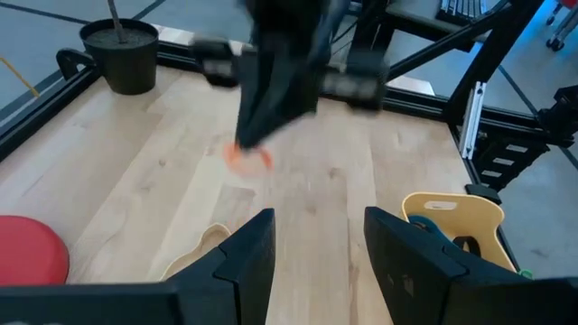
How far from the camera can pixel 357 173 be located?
1.612 ft

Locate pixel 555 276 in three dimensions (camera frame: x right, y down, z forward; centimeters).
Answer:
(126.6, 53.2, 138.7)

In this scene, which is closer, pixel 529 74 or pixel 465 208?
pixel 465 208

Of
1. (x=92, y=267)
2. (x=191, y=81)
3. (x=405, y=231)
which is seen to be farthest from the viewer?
(x=191, y=81)

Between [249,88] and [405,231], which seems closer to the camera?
[405,231]

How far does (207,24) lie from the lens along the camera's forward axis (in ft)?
8.836

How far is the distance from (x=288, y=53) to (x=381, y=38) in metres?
0.931

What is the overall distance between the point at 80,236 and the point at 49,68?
7.089 ft

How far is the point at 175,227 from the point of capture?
37.3cm

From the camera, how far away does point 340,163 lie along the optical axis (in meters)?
0.501

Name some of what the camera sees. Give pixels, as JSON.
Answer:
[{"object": "tan band", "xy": [200, 248]}]

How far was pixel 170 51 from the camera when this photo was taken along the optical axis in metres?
0.632

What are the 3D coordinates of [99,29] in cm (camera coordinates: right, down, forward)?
(-33.1, -23.6, 50.0)

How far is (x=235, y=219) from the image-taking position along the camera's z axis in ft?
1.293

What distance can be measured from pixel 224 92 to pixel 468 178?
49.1 cm

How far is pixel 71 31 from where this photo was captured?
225.8 centimetres

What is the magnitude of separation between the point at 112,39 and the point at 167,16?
8.671 feet

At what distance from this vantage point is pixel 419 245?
73mm
